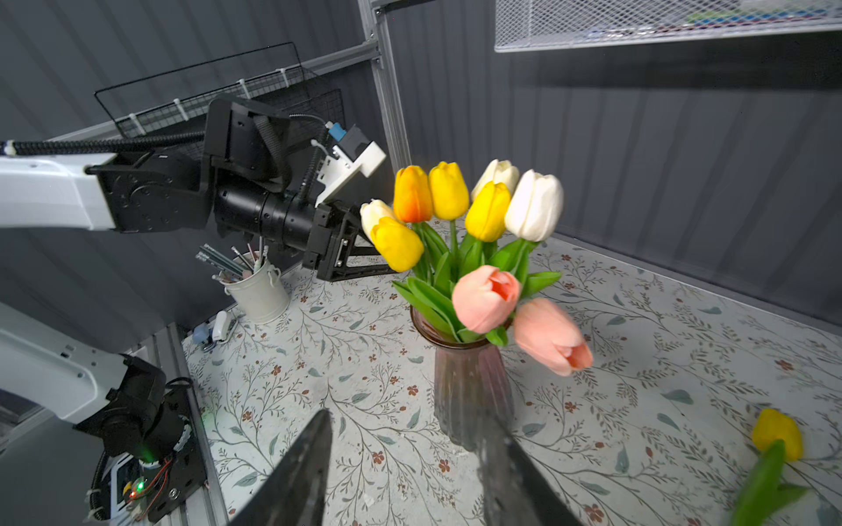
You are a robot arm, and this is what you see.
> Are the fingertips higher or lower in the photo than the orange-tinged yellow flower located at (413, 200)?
In the photo, the fingertips appear lower than the orange-tinged yellow flower located at (413, 200).
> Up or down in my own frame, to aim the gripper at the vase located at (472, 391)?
For pointing at the vase located at (472, 391), the required vertical shift in the gripper's own frame is down.
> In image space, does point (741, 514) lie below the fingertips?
Yep.
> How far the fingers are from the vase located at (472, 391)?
Around 23.6 centimetres to the vase located at (472, 391).
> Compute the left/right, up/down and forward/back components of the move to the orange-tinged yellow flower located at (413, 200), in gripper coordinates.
Measured from the fingertips in the gripper's own frame, the orange-tinged yellow flower located at (413, 200) lies 0.3 centimetres right, 2.1 centimetres up and 17.0 centimetres forward.
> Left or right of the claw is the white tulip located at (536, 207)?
Going by the photo, right.
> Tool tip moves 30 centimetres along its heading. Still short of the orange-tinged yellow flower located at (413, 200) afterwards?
nope
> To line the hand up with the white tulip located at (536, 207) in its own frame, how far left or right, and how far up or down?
The alignment correction needed for the white tulip located at (536, 207) in the gripper's own frame is 8.4 centimetres right and 2.9 centimetres up.
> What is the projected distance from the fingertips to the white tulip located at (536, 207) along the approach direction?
The white tulip located at (536, 207) is 12.8 centimetres ahead.
